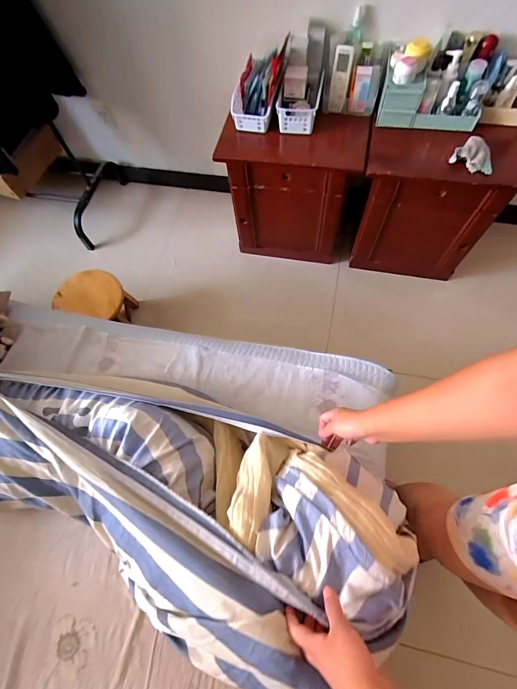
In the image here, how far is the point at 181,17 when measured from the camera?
981 millimetres

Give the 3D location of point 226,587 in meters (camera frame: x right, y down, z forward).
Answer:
(-0.044, 0.336, 0.453)

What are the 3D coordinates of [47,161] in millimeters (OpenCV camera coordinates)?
(-862, -748, 1341)

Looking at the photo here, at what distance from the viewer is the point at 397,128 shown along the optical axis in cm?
98.9

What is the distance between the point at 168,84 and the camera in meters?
1.276

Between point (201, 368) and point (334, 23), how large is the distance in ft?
3.862

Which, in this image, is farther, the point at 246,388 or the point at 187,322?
the point at 187,322

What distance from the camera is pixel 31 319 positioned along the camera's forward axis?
35.10 inches

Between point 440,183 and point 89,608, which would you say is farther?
point 440,183

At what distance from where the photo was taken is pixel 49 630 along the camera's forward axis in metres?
0.627

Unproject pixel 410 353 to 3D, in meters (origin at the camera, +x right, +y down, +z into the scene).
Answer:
(0.654, 0.040, 1.412)

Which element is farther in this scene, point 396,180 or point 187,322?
point 187,322

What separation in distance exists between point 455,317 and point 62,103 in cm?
177.8

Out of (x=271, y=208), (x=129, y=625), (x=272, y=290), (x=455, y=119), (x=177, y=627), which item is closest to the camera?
(x=177, y=627)

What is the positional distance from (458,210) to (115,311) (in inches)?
45.57

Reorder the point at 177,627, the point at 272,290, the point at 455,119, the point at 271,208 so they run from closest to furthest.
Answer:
the point at 177,627 → the point at 455,119 → the point at 271,208 → the point at 272,290

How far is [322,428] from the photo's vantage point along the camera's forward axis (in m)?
0.603

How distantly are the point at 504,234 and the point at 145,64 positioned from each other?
1560mm

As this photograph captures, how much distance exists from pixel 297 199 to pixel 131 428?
35.68 inches

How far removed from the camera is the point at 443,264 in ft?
3.957

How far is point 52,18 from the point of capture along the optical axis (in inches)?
40.99

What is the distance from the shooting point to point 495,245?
1432 mm

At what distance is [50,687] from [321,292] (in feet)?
4.726
